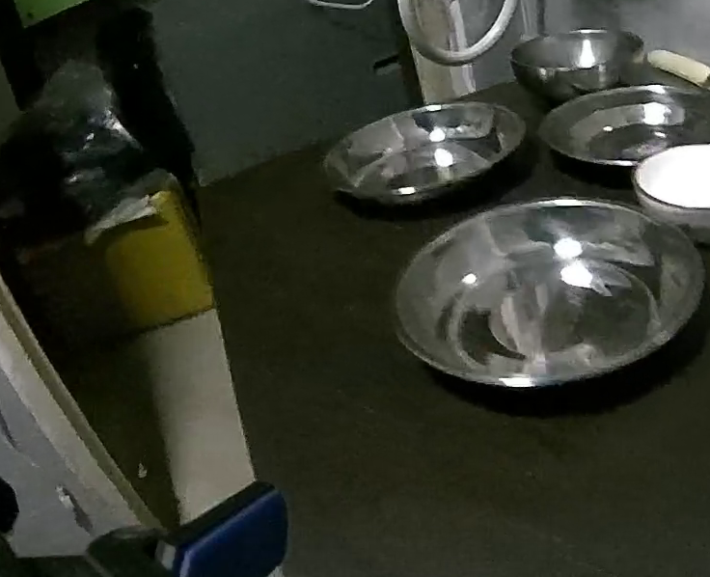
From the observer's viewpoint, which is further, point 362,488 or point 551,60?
point 551,60

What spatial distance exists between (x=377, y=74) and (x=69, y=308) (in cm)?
106.0

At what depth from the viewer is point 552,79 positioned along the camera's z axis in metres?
0.604

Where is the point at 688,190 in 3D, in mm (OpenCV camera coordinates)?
(208, -64, 413)

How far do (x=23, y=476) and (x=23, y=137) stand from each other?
1029mm

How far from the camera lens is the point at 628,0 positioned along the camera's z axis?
0.694 m

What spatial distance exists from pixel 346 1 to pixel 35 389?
2.779 feet

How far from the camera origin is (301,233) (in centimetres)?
57.1

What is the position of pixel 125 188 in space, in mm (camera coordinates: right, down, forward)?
(-600, -255, 1775)

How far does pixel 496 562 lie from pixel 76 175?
1.688 m

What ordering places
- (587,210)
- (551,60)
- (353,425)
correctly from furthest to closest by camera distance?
(551,60)
(587,210)
(353,425)

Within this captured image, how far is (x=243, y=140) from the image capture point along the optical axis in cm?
132.7

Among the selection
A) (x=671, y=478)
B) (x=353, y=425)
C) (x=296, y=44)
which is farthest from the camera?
(x=296, y=44)

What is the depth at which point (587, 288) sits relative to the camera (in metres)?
0.388

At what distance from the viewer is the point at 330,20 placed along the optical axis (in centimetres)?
125.6

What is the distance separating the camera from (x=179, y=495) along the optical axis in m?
1.412

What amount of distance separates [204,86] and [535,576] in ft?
3.795

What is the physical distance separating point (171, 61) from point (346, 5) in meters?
0.334

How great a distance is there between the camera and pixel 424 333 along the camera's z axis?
385mm

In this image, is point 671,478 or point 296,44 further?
point 296,44

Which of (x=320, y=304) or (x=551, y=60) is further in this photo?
(x=551, y=60)

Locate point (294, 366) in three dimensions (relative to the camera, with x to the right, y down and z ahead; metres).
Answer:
(-0.037, 0.046, 0.432)

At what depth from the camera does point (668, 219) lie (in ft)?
1.305
